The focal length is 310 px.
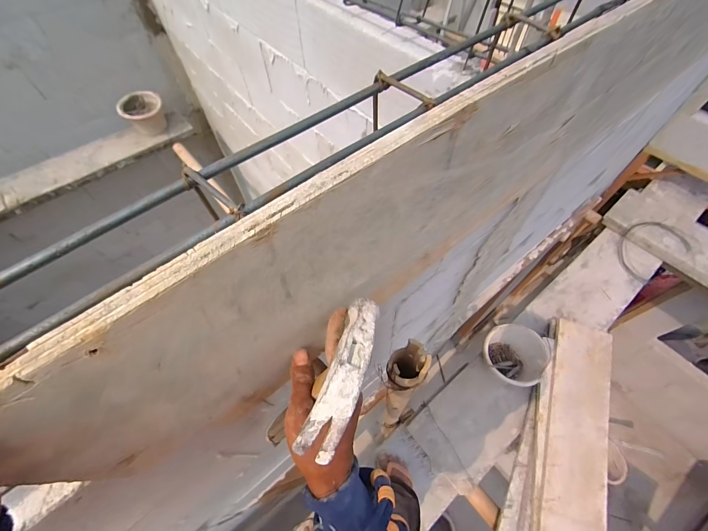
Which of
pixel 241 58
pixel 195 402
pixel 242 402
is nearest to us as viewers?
pixel 195 402

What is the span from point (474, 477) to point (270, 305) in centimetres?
136.0

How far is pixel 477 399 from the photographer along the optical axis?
52.53 inches

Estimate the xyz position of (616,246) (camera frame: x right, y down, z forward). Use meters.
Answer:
(1.484, -0.105, 1.753)

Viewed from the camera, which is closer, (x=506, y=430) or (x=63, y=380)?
(x=63, y=380)

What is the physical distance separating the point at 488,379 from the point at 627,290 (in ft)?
3.156

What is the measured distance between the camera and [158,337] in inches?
6.84

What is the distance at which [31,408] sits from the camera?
0.485 feet

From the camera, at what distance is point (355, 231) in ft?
0.787

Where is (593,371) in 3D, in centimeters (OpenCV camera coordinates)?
(99.9, 44.3, 129.3)

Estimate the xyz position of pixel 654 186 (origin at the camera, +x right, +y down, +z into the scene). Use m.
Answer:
(1.962, -0.517, 2.023)

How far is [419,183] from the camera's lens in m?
0.252

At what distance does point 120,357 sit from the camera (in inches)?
6.44

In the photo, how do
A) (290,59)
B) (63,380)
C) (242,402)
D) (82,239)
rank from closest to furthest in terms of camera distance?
(63,380)
(82,239)
(242,402)
(290,59)

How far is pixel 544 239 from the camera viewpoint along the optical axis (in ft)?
5.094

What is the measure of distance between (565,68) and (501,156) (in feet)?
0.283

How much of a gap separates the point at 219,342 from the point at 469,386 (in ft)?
4.496

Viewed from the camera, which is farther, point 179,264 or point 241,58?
point 241,58

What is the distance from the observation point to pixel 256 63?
51.78 inches

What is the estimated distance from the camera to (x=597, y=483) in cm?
117.6

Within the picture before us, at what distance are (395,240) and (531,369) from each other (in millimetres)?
1353

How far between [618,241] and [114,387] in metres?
2.304

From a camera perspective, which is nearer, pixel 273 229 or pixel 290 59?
pixel 273 229
